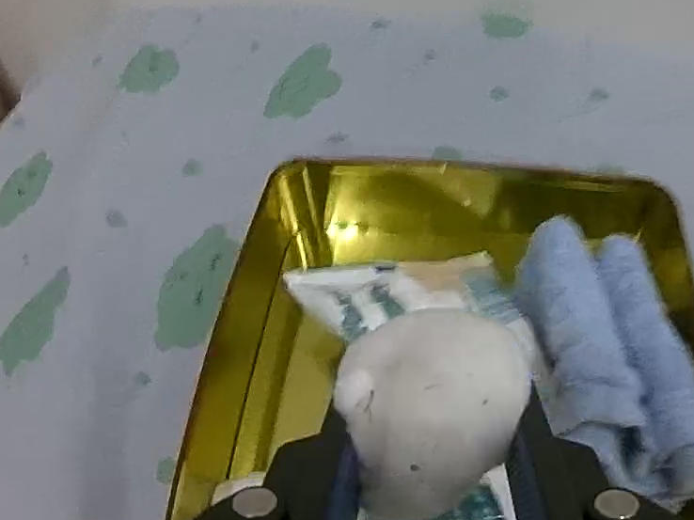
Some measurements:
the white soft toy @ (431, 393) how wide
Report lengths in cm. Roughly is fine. 3 cm.
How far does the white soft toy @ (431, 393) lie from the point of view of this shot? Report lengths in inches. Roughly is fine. 4 in.
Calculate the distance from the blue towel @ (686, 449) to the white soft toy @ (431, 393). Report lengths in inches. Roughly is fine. 4 in.
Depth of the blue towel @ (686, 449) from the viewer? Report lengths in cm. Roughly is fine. 15 cm.
